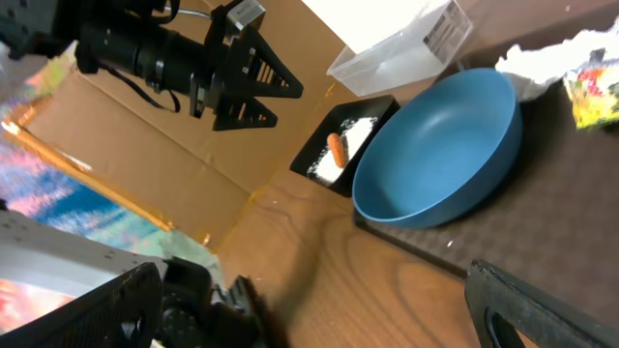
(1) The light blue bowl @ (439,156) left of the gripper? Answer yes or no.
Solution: No
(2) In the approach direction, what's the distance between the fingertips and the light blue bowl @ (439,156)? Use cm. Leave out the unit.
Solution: 28
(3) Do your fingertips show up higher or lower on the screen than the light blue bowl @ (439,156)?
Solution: Lower
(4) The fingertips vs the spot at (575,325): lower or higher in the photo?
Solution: Higher
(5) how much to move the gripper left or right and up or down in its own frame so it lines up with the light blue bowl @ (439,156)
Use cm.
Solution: 16 right / 7 down
